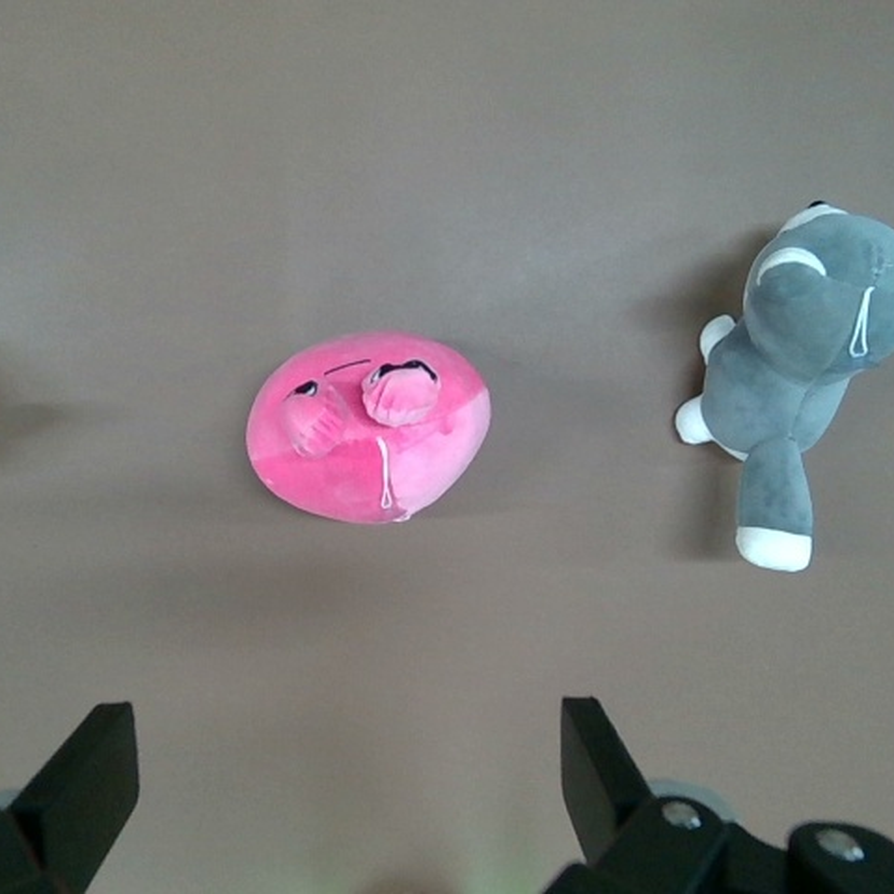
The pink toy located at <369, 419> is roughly 18.1 centimetres across.
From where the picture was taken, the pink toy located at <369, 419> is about 48.6 centimetres away.
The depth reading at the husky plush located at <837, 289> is 47.1 centimetres.
